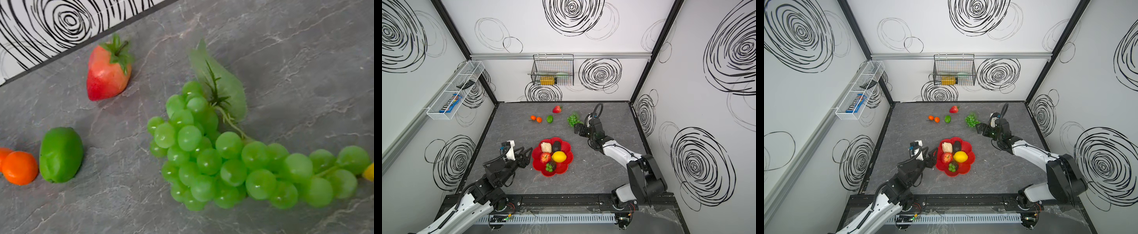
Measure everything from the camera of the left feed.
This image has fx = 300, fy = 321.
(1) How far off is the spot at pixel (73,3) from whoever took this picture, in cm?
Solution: 48.6cm.
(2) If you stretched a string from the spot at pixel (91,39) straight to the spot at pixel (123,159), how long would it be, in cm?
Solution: 27.4cm.
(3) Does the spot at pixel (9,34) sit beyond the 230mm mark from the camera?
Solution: Yes.
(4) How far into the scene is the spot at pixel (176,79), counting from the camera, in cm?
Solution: 34.8cm.
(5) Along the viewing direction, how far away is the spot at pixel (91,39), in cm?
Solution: 51.9cm.
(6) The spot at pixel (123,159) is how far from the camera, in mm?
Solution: 324mm.
